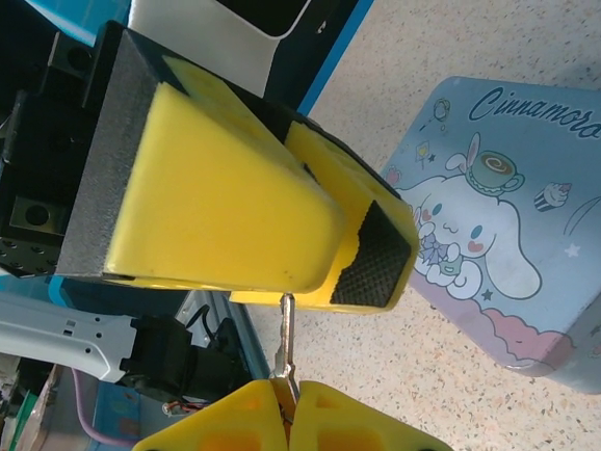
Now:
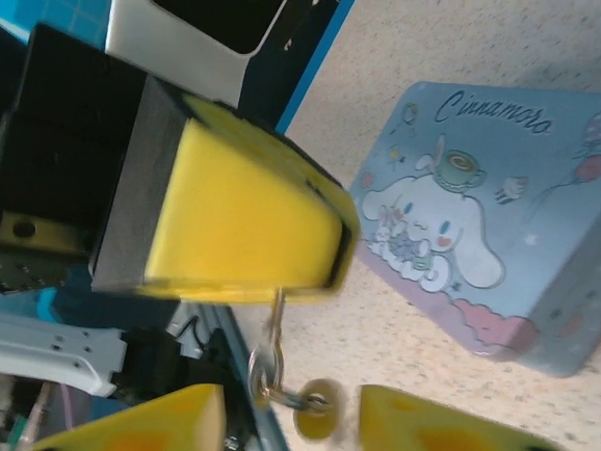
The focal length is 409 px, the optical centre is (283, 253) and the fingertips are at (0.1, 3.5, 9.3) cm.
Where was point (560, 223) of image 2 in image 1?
out of view
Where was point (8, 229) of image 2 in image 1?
[21, 214]
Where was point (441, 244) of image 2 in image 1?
[472, 250]
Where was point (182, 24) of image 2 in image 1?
[210, 2]
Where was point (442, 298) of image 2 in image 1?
[472, 307]
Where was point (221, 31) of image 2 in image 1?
[251, 11]
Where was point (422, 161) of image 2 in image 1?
[454, 160]
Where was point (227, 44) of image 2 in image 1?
[257, 25]
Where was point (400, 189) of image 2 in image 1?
[429, 189]
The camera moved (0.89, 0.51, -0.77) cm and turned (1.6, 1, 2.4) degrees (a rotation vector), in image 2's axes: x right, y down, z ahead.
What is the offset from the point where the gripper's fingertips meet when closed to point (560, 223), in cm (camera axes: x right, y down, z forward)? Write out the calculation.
Same point in image 1: out of view, so can't triangulate
Depth by eye ≈ 17.4 cm
Right of the camera ≈ 12.0 cm
Down from the camera ≈ -1.3 cm
Offset = (right, down, depth) − fingertips = (12.0, -1.3, 17.4) − (0.1, 3.5, 9.3) = (11.9, -4.8, 8.1) cm
Would the fingertips close on that exact spot? no
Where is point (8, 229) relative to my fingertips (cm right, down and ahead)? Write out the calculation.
Same point in image 1: (21, 214)
Lens distortion: small
Corrected for the turn = (21, 214) rotated by (-1.6, -1, -2.4) degrees = (10, 236)
Disparity in y = 236 − 229 = 7 px, too small to triangulate
Depth by eye ≈ 11.8 cm
Right of the camera = (x − centre x) × depth ÷ focal length = (8 − 283) × 11.8 ÷ 409 = -7.9 cm
Down from the camera = (y − centre y) × depth ÷ focal length = (229 − 253) × 11.8 ÷ 409 = -0.7 cm
Offset = (right, down, depth) − fingertips = (-7.9, -0.7, 11.8) − (0.1, 3.5, 9.3) = (-8.0, -4.2, 2.5) cm
Would the fingertips close on that exact spot? no
